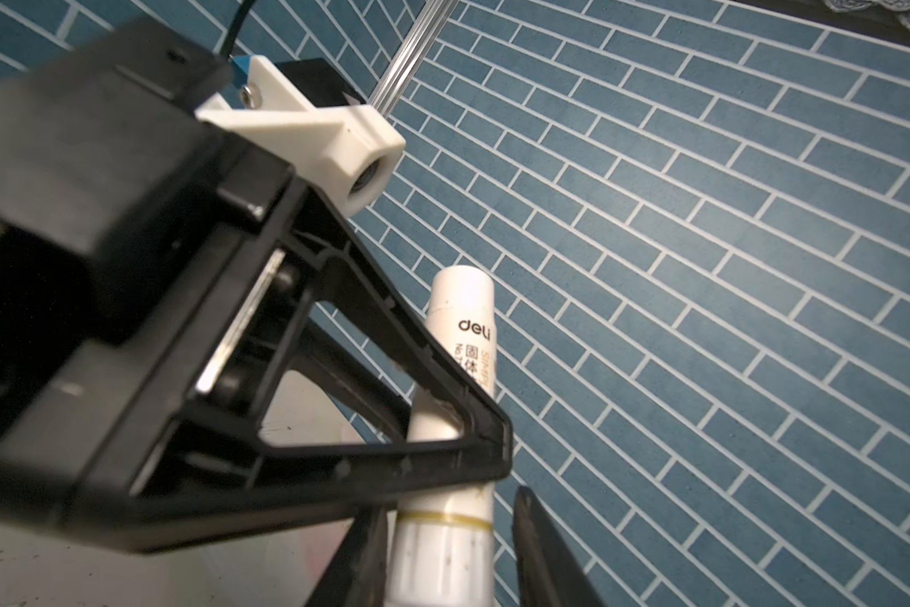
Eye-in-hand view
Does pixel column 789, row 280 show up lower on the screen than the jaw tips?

no

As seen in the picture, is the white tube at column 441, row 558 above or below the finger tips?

below

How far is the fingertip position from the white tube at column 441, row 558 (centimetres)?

1.3

